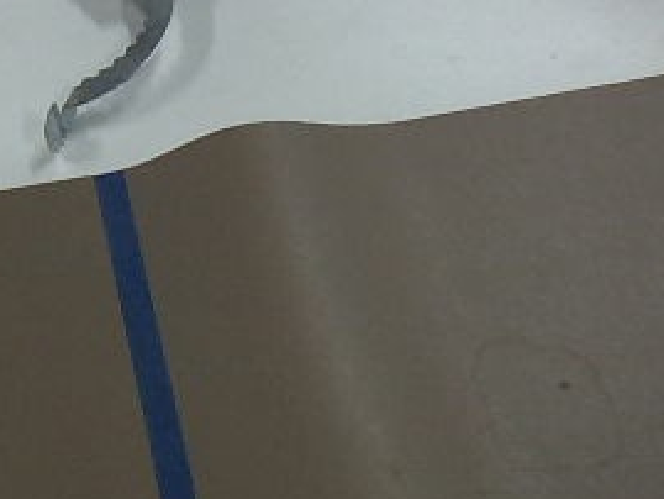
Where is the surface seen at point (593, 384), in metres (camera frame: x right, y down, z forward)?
(0.081, 0.042, 0.358)

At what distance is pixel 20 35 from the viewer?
570 mm

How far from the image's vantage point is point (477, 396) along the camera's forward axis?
1.149 ft

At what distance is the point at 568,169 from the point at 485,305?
68 mm

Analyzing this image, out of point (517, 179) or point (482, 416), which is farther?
point (517, 179)

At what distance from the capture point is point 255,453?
33.0 cm

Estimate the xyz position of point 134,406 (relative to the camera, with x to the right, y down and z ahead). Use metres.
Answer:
(-0.059, 0.046, 0.336)

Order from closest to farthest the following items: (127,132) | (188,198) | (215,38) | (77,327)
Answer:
(77,327) → (188,198) → (127,132) → (215,38)

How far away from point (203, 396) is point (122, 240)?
63 mm

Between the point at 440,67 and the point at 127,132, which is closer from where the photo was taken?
the point at 127,132

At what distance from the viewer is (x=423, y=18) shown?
0.609m

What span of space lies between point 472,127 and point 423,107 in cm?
15.7

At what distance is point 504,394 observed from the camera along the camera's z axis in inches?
13.85

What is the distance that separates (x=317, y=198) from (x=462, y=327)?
6.7 cm

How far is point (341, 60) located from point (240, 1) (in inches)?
2.49

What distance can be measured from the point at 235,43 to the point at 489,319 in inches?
10.51

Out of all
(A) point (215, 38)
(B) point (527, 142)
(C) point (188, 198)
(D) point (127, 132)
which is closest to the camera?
(C) point (188, 198)

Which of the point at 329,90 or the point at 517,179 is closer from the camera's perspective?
the point at 517,179

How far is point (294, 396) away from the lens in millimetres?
343

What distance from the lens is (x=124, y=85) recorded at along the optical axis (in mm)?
558

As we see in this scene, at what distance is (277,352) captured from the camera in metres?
0.352

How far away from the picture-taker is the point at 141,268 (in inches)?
14.39

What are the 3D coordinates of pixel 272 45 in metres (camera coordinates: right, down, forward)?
(-0.030, -0.100, 0.585)
